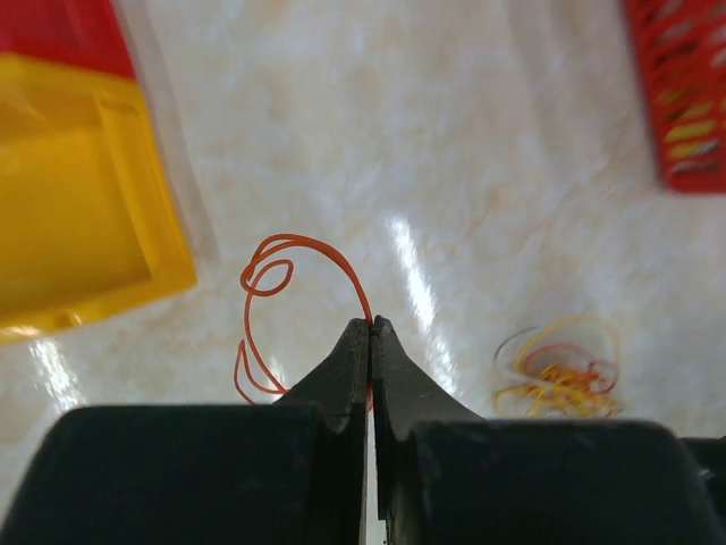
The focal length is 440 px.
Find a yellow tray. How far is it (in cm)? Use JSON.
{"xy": [94, 246], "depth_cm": 26.9}
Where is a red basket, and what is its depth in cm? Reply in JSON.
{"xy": [678, 34], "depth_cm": 31.6}
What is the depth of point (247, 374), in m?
0.297
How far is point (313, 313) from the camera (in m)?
0.307
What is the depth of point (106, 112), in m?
0.231
